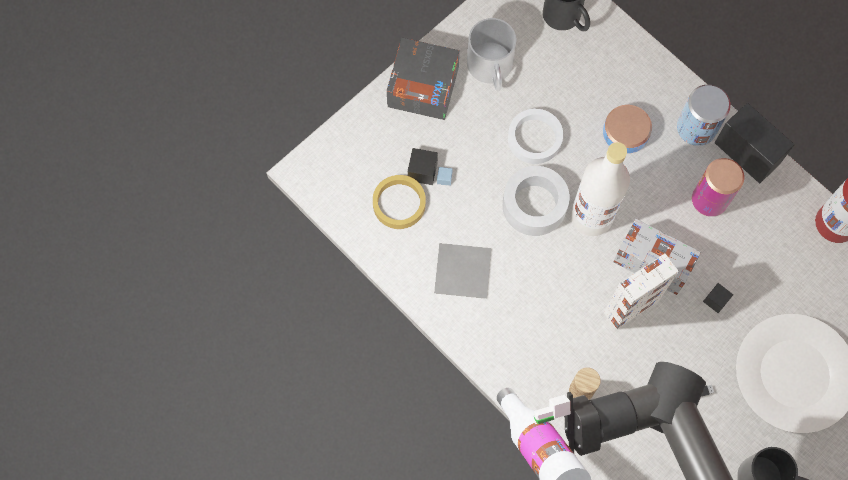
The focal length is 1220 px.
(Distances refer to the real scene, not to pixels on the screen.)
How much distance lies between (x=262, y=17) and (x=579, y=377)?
5.028 feet

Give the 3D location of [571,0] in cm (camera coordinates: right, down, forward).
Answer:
(27.9, -45.3, 231.8)

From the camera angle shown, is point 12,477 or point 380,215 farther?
point 12,477

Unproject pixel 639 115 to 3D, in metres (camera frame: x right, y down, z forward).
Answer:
(0.389, -0.225, 2.209)

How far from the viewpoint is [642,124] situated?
86.75 inches

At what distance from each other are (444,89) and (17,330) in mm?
1298

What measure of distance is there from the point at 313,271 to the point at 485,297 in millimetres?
869

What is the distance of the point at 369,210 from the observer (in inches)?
86.15

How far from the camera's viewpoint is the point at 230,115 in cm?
304.6

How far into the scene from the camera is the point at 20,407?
9.233 ft

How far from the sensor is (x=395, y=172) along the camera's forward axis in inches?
87.06

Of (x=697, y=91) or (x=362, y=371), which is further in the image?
(x=362, y=371)

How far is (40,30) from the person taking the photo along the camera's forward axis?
10.239 feet

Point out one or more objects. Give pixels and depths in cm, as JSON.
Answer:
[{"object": "box", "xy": [422, 78], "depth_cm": 219.1}, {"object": "block", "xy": [423, 166], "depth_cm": 216.5}]

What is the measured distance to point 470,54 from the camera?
87.02 inches

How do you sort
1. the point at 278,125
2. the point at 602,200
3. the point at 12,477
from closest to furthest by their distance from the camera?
the point at 602,200
the point at 12,477
the point at 278,125

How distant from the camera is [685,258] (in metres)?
2.081

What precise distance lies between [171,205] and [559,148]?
1147 mm
